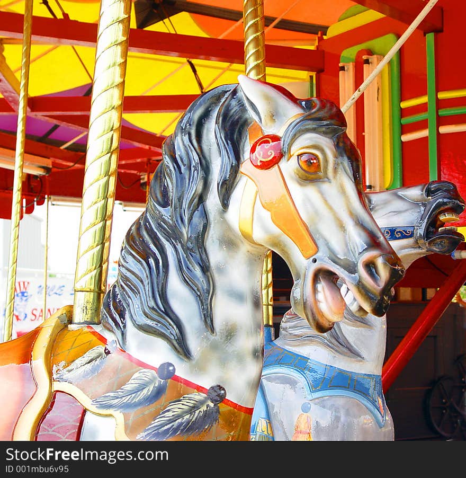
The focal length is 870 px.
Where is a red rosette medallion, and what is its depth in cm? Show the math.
Location: (266, 151)
Endpoints: (255, 167), (277, 135)
Apparent size = √((277 − 255)² + (167 − 135)²) = 39 px
True size ≈ 5.9 cm
Depth = focal length × true size / apparent size = 870 × 5.9 / 39 = 131.6 cm
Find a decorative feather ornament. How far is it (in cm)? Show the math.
Location: (186, 415)
Endpoints: (137, 439), (225, 395)
Apparent size = √((225 − 137)² + (439 − 395)²) = 98 px
True size ≈ 15.3 cm
Depth = focal length × true size / apparent size = 870 × 15.3 / 98 = 135.8 cm
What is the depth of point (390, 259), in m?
1.280
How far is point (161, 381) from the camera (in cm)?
135.5
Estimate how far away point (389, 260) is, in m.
1.280
